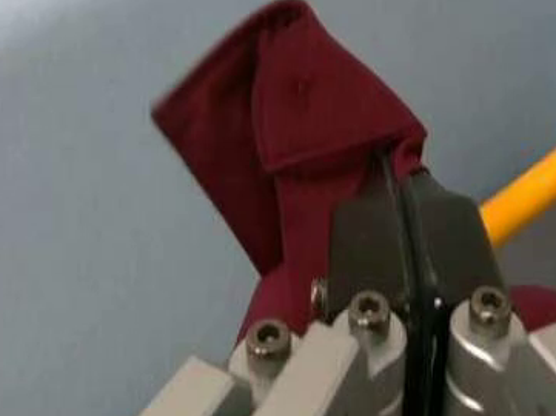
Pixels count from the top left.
Q: How much further from the camera does the spot at pixel (31, 42) appear to be than the garment near (293, 133)?
[A] 0.182 meters
[B] 0.634 meters
[C] 0.339 meters
[D] 1.183 meters
A: C
Q: Guess how far the spot at pixel (191, 221) is from the lens.
[A] 0.568 meters
[B] 0.261 meters
A: A
Q: i need the depth for the spot at pixel (499, 23)
[A] 0.175 meters
[B] 0.593 meters
[C] 0.322 meters
[D] 1.090 meters
A: B
Q: Estimate the camera's range to the spot at pixel (127, 185).
[A] 0.122 meters
[B] 0.257 meters
[C] 0.538 meters
[D] 1.127 meters
A: C
Q: What distance separates the spot at pixel (481, 104) from the camera?
[A] 1.358 meters
[B] 0.919 meters
[C] 0.421 meters
[D] 0.622 meters
A: D
Q: Find the depth of the spot at pixel (499, 405).
[A] 0.058 meters
[B] 0.081 meters
A: B
Q: Estimate how far from the lens the spot at pixel (50, 316) is.
[A] 0.381 meters
[B] 0.259 meters
[C] 0.562 meters
A: C
Q: How far off is the spot at pixel (481, 104) from the garment near (293, 133)?
[A] 0.944 meters
[B] 1.601 meters
[C] 0.557 meters
[D] 2.716 meters
A: C
